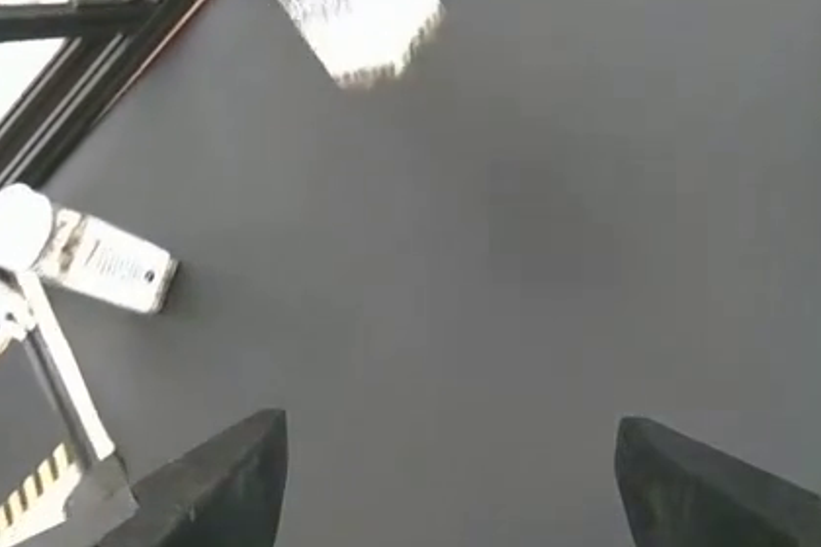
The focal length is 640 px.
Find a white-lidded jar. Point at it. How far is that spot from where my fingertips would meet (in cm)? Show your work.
Where the fingertips would meet: at (458, 435), depth ~ 10.9 cm
White-lidded jar: at (45, 239), depth ~ 34.4 cm
Forward = object depth - fingertip depth = 34.4 - 10.9 = 23.5 cm
Right of the fingertips ~ -20.2 cm
Down from the fingertips ~ -6.7 cm
Total distance = sqrt(forward**2 + right**2 + down**2) = sqrt(23.5**2 + (-20.2)**2 + (-6.7)**2) = 31.7 cm
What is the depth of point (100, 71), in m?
0.497
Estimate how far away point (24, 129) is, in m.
0.521
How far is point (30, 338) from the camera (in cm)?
48.0
